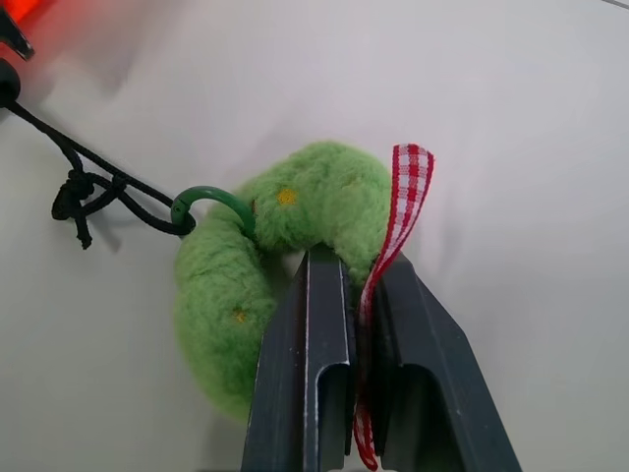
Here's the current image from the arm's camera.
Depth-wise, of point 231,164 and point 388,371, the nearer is point 388,371.
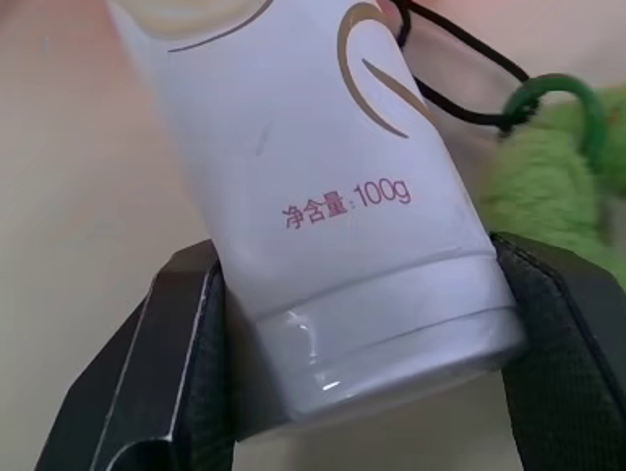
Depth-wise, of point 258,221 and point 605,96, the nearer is point 258,221.
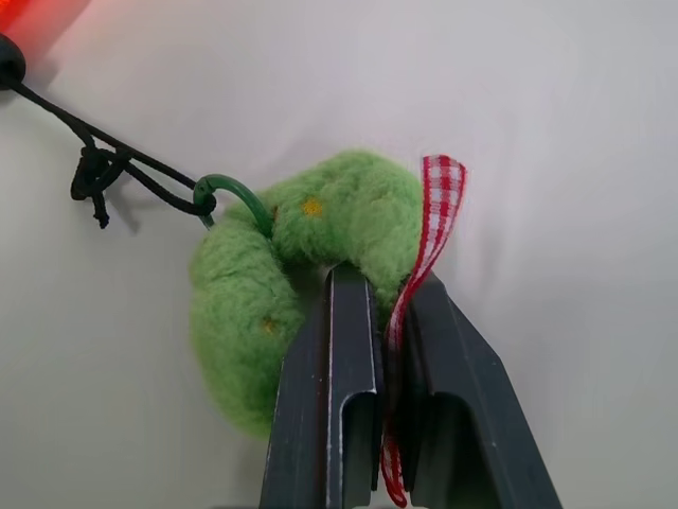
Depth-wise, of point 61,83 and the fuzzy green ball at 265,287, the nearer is the fuzzy green ball at 265,287.
